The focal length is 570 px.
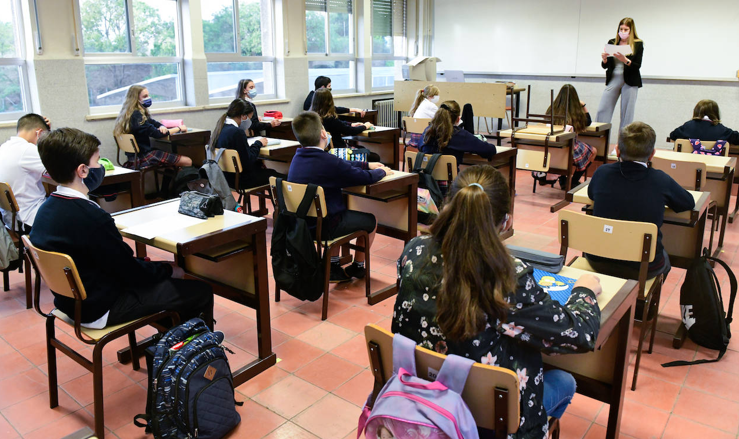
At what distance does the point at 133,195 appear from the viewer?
4.10 meters

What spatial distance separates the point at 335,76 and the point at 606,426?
720 centimetres

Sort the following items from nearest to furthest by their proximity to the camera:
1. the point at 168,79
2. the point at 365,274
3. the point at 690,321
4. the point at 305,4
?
the point at 690,321
the point at 365,274
the point at 168,79
the point at 305,4

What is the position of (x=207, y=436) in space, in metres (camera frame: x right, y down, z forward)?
(-0.61, 0.82, 2.16)

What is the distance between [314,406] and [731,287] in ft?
7.21

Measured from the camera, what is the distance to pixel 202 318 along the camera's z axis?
249 cm

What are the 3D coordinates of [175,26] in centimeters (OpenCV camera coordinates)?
(-217, -217, 649)

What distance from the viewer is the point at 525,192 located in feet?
20.3

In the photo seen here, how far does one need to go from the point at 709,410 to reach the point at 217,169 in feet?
11.1

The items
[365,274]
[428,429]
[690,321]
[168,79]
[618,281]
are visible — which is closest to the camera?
[428,429]

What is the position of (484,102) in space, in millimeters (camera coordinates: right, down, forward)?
(1538, -1565, 7631)

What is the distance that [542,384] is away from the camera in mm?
1529

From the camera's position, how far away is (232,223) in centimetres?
250

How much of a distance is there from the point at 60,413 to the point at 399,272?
1.75m

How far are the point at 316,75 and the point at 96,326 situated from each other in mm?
6615

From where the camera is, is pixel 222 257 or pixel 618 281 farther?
pixel 222 257

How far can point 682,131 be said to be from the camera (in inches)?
194

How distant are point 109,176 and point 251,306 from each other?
1814 millimetres

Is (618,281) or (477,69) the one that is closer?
(618,281)

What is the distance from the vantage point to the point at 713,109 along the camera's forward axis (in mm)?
4764

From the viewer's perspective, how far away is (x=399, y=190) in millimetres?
3704

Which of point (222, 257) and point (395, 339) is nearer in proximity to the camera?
point (395, 339)

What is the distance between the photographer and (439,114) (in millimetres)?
4280
